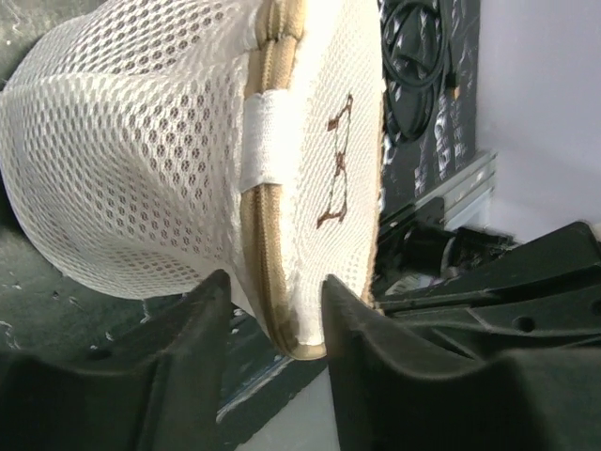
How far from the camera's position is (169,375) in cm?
6.5

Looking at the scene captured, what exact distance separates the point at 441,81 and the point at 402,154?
11.3 cm

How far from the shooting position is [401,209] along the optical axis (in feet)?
1.67

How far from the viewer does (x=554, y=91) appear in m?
0.59

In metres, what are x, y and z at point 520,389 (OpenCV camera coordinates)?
(0.017, 0.013, 0.032)

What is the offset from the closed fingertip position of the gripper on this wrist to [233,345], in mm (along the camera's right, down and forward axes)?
(-47, 82, 191)

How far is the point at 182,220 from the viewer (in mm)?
139

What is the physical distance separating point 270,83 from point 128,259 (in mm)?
111

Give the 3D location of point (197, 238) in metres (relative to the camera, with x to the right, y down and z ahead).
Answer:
(-0.036, 0.004, 0.140)

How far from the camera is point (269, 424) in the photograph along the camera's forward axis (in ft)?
1.29

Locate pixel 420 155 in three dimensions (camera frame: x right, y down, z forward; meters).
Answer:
(0.148, -0.087, 0.513)

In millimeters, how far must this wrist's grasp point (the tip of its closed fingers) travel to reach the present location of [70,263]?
125

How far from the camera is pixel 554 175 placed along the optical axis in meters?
0.64

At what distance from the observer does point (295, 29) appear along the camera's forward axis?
0.360 feet

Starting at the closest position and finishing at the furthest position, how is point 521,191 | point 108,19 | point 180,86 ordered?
point 180,86 → point 108,19 → point 521,191

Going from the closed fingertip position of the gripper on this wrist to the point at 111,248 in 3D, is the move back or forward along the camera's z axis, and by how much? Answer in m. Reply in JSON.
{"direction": "forward", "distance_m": 0.026}

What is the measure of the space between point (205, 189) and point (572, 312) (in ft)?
0.61

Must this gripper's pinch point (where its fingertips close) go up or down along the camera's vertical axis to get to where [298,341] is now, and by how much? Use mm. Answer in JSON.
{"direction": "down", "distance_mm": 21}

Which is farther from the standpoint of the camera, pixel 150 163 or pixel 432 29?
pixel 432 29

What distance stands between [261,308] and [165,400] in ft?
0.22

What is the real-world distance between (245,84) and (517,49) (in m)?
0.62

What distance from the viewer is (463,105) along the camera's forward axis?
581 mm

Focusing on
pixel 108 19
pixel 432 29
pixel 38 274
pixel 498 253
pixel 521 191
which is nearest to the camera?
pixel 108 19

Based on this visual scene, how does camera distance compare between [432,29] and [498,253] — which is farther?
[432,29]

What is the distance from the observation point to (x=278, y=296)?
0.13 m

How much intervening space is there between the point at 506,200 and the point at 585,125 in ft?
0.54
